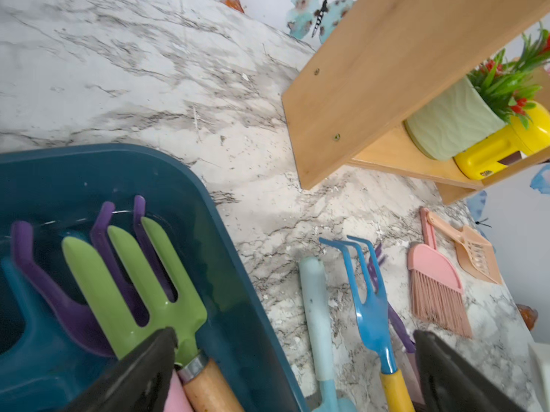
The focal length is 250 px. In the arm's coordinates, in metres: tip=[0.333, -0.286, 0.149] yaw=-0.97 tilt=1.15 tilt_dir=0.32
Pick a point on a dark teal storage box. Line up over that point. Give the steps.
Dark teal storage box: pixel (53, 184)
Spot straight below the gripper: (213, 360)
Offset right in the picture ≈ -0.118 m
Offset up in the picture ≈ 0.081 m
Picture right, in the arm's axes = (cos(yaw), sin(yaw)) = (cos(-0.97), sin(-0.97)) = (0.565, -0.825)
Picture up, in the arm's axes = (-sin(yaw), cos(yaw)) = (0.825, 0.565)
Move = offset right * picture right + offset up * picture up = -0.118 * (0.565, -0.825) + 0.081 * (0.825, 0.565) = (0.000, 0.143) m
Goal = tip + move = (0.333, -0.286) + (0.000, 0.143) = (0.333, -0.143) m
Distance to move = sqrt(0.000^2 + 0.143^2) = 0.143 m
Lined up already (within 0.02 m)? 0.143 >= 0.02, so no
